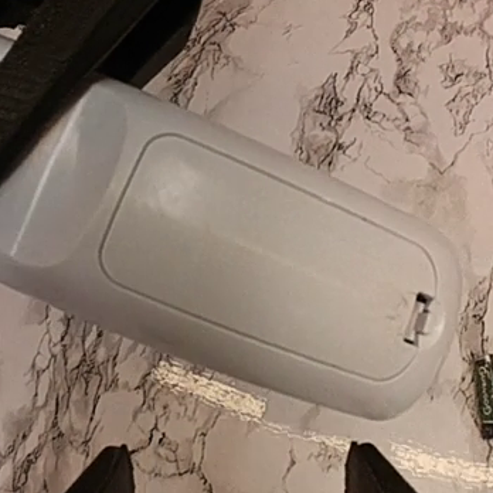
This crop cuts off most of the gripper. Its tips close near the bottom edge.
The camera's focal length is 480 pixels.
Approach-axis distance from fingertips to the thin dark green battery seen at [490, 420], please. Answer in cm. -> 7.4 centimetres ahead.
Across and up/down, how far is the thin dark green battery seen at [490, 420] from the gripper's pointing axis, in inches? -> To line the gripper up with the thin dark green battery seen at [490, 420] in its own frame, it should move 4.8 inches to the right and 3.1 inches down.
